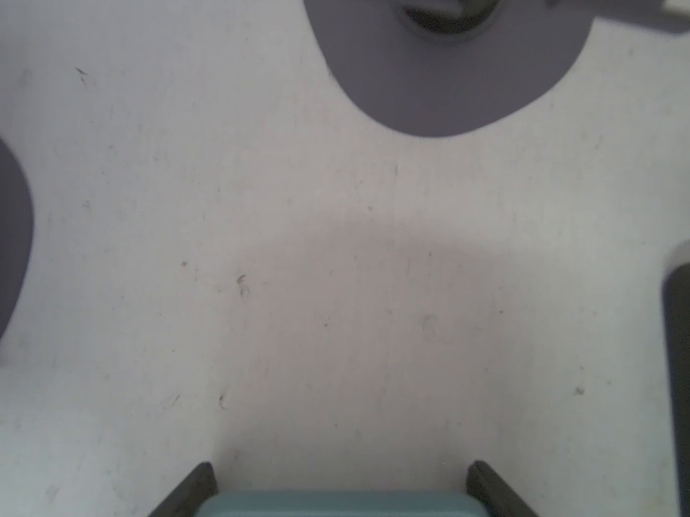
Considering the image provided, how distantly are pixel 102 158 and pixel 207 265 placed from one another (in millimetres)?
45

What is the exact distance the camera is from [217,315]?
0.317ft

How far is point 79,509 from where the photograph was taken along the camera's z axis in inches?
3.55

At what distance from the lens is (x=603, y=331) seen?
9.8 cm

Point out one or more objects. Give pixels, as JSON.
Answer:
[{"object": "dark phone", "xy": [338, 510]}]

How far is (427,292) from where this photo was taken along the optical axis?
0.323ft

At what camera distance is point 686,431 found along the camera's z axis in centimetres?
9.4

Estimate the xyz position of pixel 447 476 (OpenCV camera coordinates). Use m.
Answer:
(0.030, 0.060, 0.093)

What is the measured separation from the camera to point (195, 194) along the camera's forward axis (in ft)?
0.329

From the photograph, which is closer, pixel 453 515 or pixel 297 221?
pixel 453 515

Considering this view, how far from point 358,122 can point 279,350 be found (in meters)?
0.069

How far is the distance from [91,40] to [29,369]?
0.096 m

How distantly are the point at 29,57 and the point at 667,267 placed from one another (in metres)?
0.199

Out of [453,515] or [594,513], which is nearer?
[453,515]

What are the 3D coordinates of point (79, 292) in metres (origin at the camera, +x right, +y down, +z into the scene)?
(-0.081, 0.010, 0.097)

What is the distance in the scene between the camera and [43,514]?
0.090 m

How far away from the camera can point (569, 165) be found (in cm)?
10.3
